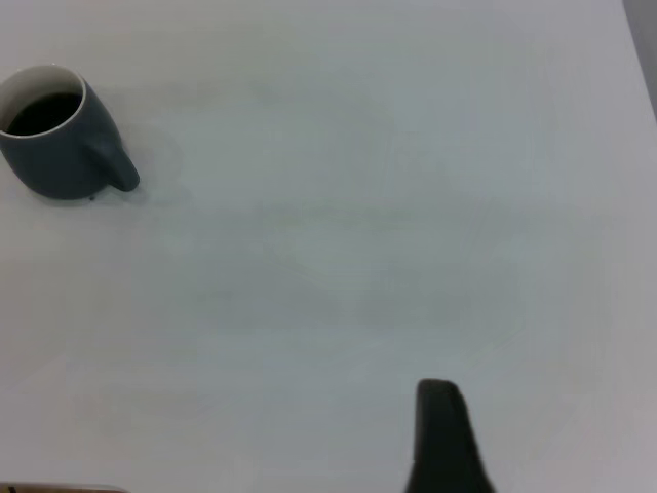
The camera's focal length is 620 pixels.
[request] Determine whether the surface at (430, 101) or the surface at (438, 456) is closer to the camera.
[reply] Between the surface at (438, 456) and the surface at (430, 101), the nearer to the camera turns out to be the surface at (438, 456).
[request] Need depth of the cup near (56, 149) from the camera.
[reply] The distance between the camera and the cup near (56, 149) comes out to 49.2 cm.
[request] Give the 3D distance separating the cup near (56, 149) and the surface at (21, 347).
[reply] Going straight from the cup near (56, 149) to the surface at (21, 347) covers 15.5 cm.
[request] Of the surface at (332, 473) and the surface at (315, 16), which is a longer way from the camera?
[reply] Between the surface at (332, 473) and the surface at (315, 16), the one lying at greater depth is the surface at (315, 16).
[request] Please give distance of the surface at (438, 456) from the surface at (315, 16).
[reply] The actual distance between the surface at (438, 456) and the surface at (315, 16) is close to 61.7 cm.
[request] how far the surface at (70, 230) from the surface at (332, 473)
[reply] From the surface at (70, 230) to the surface at (332, 473) it is 29.1 cm.
[request] Hey, which is nearer the camera, the surface at (21, 347) or the surface at (329, 34)?
[reply] Measured from the camera, the closer of the surface at (21, 347) and the surface at (329, 34) is the surface at (21, 347).
[request] Compute the depth of the surface at (70, 230) in camera coordinates.
[reply] The surface at (70, 230) has a depth from the camera of 52.4 cm.
